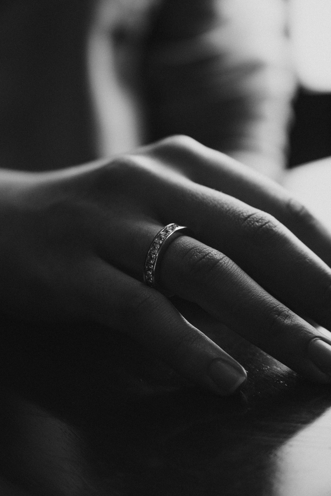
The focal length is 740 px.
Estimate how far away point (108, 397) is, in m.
0.172
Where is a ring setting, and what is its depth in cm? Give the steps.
Position in the image: (161, 250)
Edge pixels: (144, 281), (176, 223)
Span in pixels = √((176 − 144)² + (281 − 223)²) = 66 px
True span ≈ 1.8 cm
Distance from the camera = focal length × true span ÷ span in pixels = 740 × 1.8 ÷ 66 = 20.2 cm
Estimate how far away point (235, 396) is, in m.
0.171
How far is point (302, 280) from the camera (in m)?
0.194
